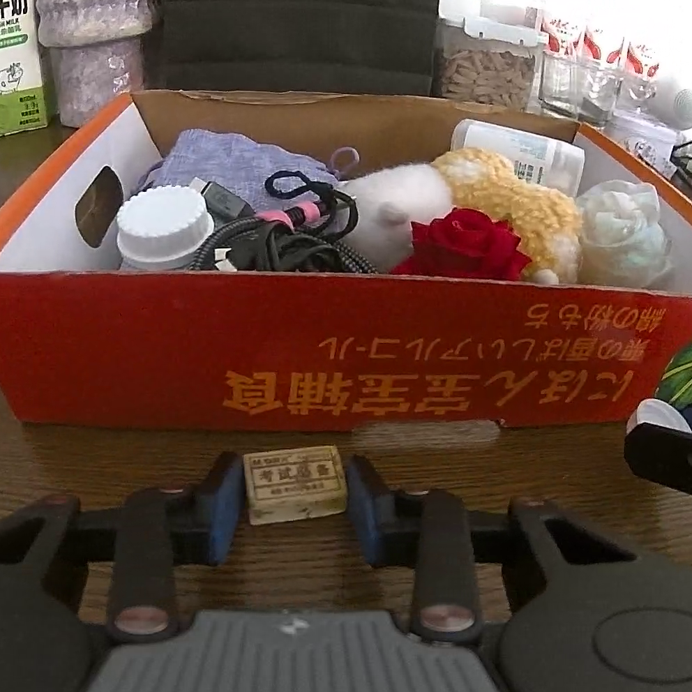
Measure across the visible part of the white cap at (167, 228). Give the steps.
Physical size ≈ 3.9 cm
Edge pixels: (118, 228), (213, 228)
Apparent size = 213 - 118 = 95 px
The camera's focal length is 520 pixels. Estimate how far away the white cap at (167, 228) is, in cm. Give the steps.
Distance from the camera = focal length * physical size / apparent size = 520 * 3.9 / 95 = 21.3 cm
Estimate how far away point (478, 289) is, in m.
0.143
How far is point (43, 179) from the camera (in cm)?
19.7
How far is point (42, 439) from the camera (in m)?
0.182
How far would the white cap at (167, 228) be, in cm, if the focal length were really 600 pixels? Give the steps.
Distance from the camera = focal length * physical size / apparent size = 600 * 3.9 / 95 = 24.6 cm
